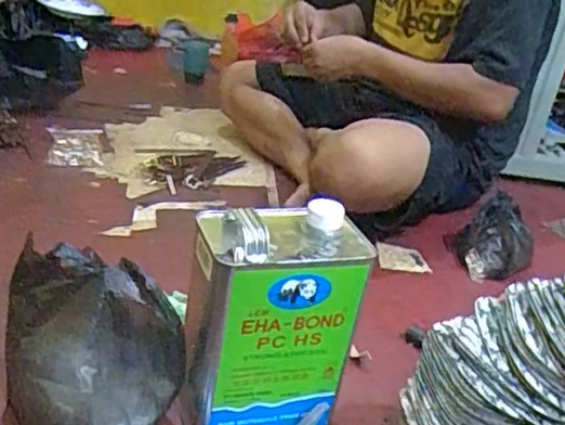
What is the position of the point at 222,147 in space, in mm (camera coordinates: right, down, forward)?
(-148, -158, 1664)

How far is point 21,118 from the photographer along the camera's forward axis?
1.668 meters

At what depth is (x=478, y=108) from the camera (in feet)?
4.399

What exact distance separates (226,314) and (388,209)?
65.9cm

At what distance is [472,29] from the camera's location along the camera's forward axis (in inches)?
51.07

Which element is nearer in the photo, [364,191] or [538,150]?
[364,191]

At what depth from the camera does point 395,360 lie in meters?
0.936

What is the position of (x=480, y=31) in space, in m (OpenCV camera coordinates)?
(0.366, -0.334, 1.296)

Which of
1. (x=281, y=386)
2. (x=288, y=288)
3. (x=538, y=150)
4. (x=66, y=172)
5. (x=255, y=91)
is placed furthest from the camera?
(x=538, y=150)

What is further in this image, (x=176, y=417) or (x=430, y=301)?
(x=430, y=301)

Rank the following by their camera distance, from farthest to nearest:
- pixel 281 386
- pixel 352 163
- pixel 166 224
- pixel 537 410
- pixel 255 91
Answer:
pixel 255 91 → pixel 166 224 → pixel 352 163 → pixel 281 386 → pixel 537 410

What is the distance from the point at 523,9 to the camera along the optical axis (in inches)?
49.71

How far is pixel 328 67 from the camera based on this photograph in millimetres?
1416

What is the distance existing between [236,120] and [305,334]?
1.035 metres

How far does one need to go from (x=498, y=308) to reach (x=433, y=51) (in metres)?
0.773

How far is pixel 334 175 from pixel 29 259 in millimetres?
622

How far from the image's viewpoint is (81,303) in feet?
2.232

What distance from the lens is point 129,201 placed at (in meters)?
1.352

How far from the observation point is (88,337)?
68.4 centimetres

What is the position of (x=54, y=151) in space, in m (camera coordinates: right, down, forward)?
(-0.525, -0.141, 1.542)

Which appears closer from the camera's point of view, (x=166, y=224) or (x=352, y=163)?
(x=352, y=163)

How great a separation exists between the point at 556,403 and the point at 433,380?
0.405 ft

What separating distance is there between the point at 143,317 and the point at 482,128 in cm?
90.1
